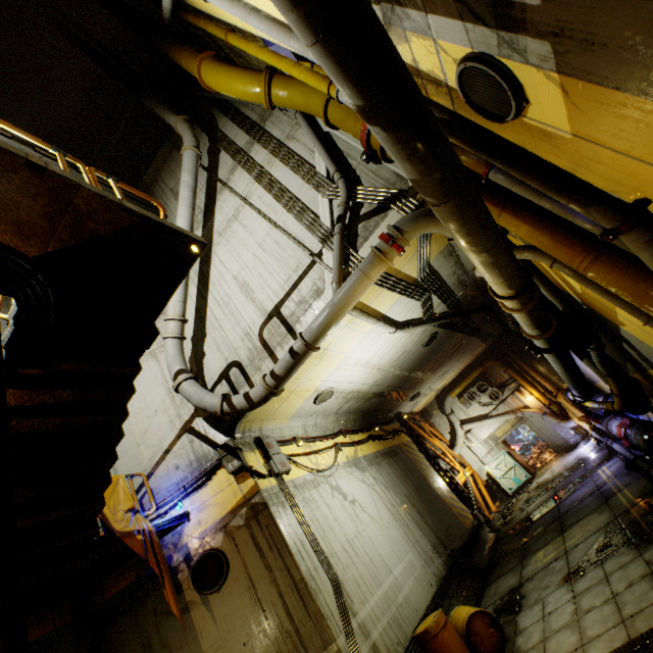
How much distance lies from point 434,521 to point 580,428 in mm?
11793

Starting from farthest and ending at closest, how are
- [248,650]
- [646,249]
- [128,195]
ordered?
[128,195] > [248,650] > [646,249]

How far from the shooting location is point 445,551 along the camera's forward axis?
11.6m

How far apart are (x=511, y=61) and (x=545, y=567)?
10.9m

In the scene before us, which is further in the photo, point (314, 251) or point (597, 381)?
point (597, 381)

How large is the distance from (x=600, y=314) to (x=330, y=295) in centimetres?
568

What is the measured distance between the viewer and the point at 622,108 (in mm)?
2521

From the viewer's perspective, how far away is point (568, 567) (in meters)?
7.54

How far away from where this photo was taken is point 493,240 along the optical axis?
4145 millimetres

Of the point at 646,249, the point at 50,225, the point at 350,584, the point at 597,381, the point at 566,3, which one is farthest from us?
the point at 597,381

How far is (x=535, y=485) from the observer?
17406mm

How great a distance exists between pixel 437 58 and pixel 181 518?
9.87 metres

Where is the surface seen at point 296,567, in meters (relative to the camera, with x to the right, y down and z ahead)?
(-0.67, 5.34, 7.23)

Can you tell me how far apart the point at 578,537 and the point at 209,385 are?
35.4 feet

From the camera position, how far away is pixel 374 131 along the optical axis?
9.59 feet

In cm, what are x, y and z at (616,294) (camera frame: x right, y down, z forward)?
(415, -46, 466)

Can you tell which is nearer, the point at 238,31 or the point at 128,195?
the point at 238,31

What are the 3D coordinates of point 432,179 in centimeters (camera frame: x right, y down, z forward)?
(106, -148, 328)

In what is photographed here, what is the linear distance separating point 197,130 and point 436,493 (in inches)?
722

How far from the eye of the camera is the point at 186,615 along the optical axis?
691cm

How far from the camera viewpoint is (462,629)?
685 cm

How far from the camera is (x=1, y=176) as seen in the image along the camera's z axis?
382 centimetres

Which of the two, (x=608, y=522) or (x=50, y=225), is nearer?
(x=50, y=225)
